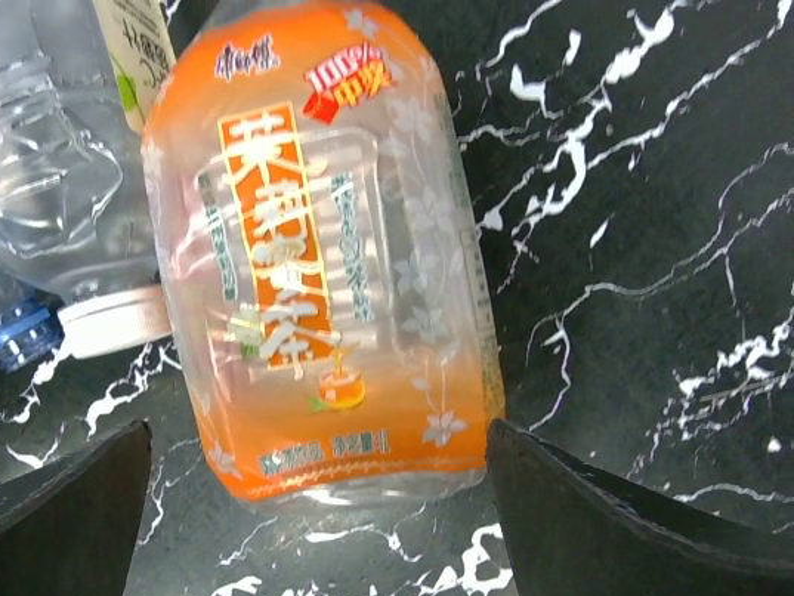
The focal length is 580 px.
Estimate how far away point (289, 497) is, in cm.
17.8
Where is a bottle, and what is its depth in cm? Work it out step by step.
Pixel: (323, 269)
Opposite edges: (163, 281), (473, 220)
Size in pixels = √((473 - 163)² + (281 - 220)²) = 316 px
Physical size ≈ 9.7 cm
Depth = focal length × physical size / size in pixels = 580 × 9.7 / 316 = 17.8 cm
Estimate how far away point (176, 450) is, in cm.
26.8
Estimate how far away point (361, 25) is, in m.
0.159
